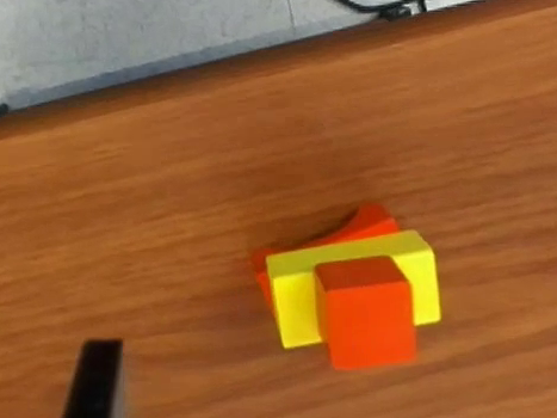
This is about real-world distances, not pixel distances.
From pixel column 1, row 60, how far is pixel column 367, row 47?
about 81.0 centimetres
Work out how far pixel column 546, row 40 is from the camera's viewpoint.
about 37.0 centimetres
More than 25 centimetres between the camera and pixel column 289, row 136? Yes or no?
yes
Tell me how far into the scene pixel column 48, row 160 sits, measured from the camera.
about 36.3 centimetres
